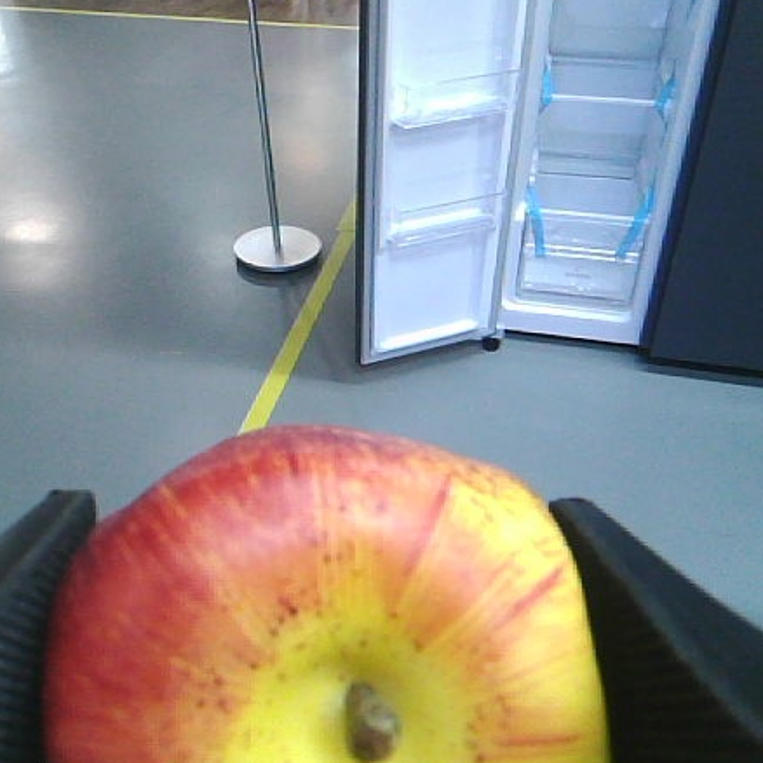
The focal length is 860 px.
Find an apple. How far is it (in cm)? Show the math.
Pixel: (330, 605)
Edges: (54, 606), (584, 606)
Span in the image = 584 - 54 = 530 px
True span ≈ 6.1 cm
Distance = focal length × true span / span in the image = 860 × 6.1 / 530 = 9.9 cm
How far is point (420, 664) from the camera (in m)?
0.095
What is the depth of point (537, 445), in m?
1.925
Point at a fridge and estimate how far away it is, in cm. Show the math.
Pixel: (530, 82)
Edges: (361, 157), (683, 157)
Span in the image = 683 - 361 = 322 px
True span ≈ 73.2 cm
Distance = focal length × true span / span in the image = 860 × 73.2 / 322 = 195.5 cm
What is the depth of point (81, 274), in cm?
263.1
